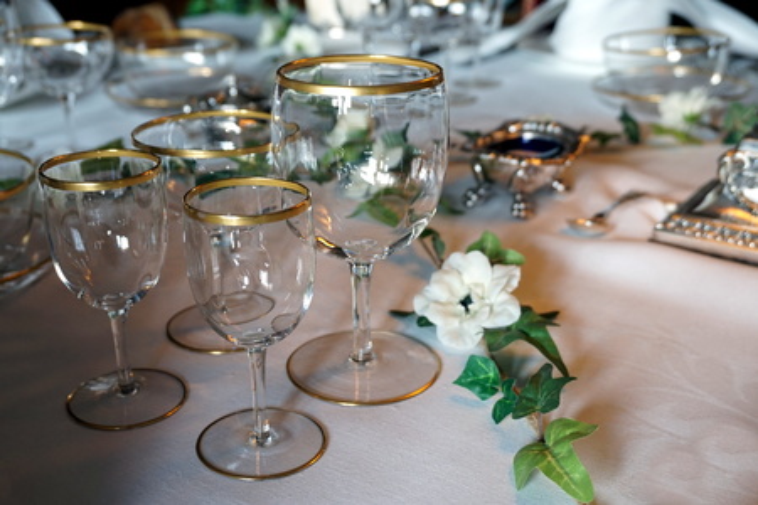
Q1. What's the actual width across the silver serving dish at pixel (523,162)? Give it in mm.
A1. 63 millimeters.

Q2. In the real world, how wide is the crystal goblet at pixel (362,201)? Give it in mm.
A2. 74 millimeters.

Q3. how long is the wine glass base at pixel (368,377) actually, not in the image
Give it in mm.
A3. 79 millimeters.

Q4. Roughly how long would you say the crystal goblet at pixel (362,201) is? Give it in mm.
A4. 167 millimeters.

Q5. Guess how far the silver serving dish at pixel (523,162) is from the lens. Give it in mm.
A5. 876 millimeters.

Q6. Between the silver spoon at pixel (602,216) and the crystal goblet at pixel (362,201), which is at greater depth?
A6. The silver spoon.

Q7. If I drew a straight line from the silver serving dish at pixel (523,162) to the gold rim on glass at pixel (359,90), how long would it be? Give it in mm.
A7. 280 millimeters.

